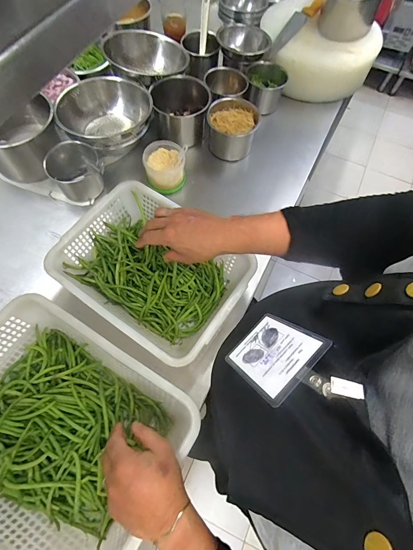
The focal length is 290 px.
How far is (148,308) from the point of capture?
0.586 meters

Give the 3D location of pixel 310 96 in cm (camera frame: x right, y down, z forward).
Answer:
(29.3, -50.1, 82.5)

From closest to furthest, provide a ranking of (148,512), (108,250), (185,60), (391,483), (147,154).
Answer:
(391,483) < (148,512) < (108,250) < (147,154) < (185,60)

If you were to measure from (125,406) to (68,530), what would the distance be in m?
0.185

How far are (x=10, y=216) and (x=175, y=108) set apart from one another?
0.492 metres

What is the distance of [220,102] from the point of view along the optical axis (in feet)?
2.386

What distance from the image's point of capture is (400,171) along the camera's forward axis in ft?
5.547

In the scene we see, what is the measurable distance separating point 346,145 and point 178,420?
1.765m

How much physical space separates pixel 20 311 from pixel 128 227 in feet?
0.847

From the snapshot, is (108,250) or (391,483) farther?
(108,250)

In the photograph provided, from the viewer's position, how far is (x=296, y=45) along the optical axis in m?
0.760

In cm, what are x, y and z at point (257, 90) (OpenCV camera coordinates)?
(13.2, -47.6, 75.5)

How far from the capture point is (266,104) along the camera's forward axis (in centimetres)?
78.9

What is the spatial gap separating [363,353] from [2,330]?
538mm

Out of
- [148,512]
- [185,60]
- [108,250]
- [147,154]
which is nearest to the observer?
[148,512]

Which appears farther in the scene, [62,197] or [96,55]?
[96,55]

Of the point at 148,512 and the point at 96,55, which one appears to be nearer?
the point at 148,512

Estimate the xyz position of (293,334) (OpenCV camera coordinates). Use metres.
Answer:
(0.088, 0.060, 0.297)

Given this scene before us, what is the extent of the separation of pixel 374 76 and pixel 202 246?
1923 mm

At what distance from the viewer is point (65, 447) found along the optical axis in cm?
46.9

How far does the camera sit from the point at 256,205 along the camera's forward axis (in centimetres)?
78.1

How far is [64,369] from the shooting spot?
0.530 metres

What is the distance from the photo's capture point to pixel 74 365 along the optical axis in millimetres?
537
